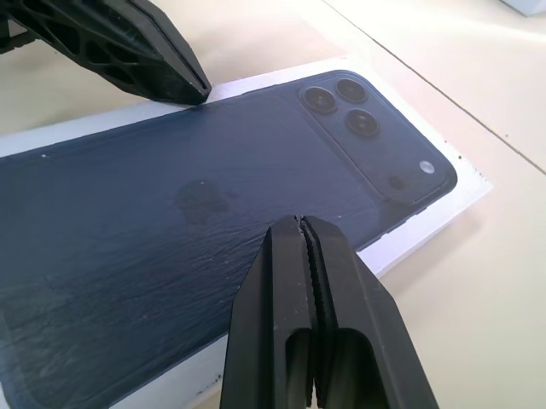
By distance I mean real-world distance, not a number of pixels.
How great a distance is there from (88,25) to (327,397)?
0.406 feet

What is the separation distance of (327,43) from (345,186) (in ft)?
0.572

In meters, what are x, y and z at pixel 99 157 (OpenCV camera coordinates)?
(-0.054, -0.015, 0.106)

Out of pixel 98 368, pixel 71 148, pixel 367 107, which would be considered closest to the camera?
pixel 98 368

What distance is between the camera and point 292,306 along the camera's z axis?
0.061m

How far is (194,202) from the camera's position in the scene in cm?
10.6

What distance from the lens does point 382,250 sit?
0.110 m

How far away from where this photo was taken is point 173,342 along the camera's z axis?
0.082 metres

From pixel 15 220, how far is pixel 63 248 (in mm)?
17

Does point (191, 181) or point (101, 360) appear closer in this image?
point (101, 360)

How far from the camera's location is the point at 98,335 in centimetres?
7.9

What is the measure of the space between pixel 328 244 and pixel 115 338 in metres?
0.055

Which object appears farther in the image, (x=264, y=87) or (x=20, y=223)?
(x=264, y=87)

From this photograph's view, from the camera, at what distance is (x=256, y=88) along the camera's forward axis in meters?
0.143

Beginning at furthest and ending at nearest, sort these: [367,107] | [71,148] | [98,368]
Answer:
[367,107] > [71,148] > [98,368]

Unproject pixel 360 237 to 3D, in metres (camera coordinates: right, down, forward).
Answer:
(0.030, 0.011, 0.111)

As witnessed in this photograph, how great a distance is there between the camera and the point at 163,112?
0.123m

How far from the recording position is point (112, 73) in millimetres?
123

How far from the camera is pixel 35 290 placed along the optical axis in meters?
0.082

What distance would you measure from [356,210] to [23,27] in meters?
0.137

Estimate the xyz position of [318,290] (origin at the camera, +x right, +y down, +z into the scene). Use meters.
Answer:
(0.010, 0.017, 0.066)

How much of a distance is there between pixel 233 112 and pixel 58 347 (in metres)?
0.094
